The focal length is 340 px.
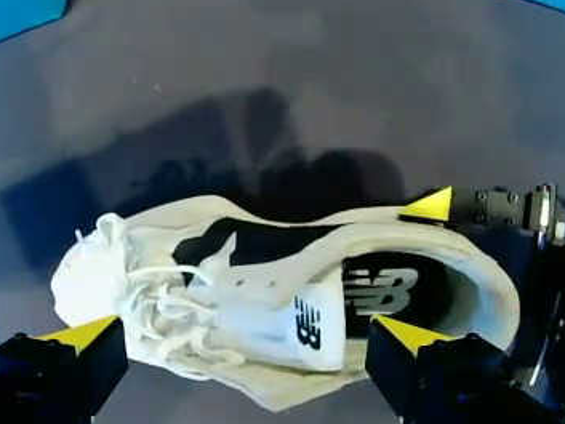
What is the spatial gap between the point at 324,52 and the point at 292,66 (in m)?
0.027

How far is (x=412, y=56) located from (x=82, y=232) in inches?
11.87

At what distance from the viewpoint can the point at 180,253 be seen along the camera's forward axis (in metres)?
0.179

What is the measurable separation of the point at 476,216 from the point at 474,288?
0.149 feet

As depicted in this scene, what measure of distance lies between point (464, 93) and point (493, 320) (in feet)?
0.554

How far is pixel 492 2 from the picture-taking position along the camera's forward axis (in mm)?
214

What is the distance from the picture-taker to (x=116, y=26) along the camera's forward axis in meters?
0.239

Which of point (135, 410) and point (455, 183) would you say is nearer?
point (455, 183)

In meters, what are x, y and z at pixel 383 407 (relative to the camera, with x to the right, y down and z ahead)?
(0.087, 0.161, 0.239)

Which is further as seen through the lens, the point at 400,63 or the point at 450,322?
the point at 400,63

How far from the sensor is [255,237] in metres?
0.175

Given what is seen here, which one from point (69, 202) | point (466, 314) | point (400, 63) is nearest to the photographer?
point (466, 314)

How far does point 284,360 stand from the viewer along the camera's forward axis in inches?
5.86

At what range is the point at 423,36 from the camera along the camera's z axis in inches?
8.74

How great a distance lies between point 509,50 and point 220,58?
0.803 ft

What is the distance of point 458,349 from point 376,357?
1.48 inches

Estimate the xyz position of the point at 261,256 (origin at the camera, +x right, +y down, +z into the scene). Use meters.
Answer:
(-0.010, 0.021, 0.157)

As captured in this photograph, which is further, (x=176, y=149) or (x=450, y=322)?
(x=176, y=149)

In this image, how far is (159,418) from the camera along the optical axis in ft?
0.836

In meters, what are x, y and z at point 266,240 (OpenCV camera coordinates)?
(-0.008, 0.014, 0.169)

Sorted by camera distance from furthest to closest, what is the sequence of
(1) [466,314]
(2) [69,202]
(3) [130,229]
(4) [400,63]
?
1. (2) [69,202]
2. (4) [400,63]
3. (3) [130,229]
4. (1) [466,314]

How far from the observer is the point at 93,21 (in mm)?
240

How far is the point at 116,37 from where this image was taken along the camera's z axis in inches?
9.44
